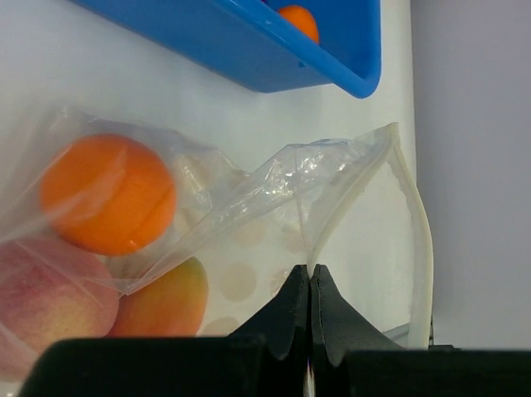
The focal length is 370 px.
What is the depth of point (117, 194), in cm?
22.1
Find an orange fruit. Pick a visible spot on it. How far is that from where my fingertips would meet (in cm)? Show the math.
Where the fingertips would meet: at (310, 275), depth ≈ 14.9 cm
Orange fruit: at (108, 193), depth ≈ 21.9 cm
Ahead = object depth − fingertip depth = 21.9 − 14.9 = 7.0 cm
Right of the fingertips ≈ -12.0 cm
Down from the fingertips ≈ -4.0 cm
Total distance = √(ahead² + right² + down²) = √(7.0² + (-12.0)² + (-4.0)²) = 14.5 cm
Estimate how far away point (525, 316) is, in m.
0.651
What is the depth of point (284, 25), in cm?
24.3
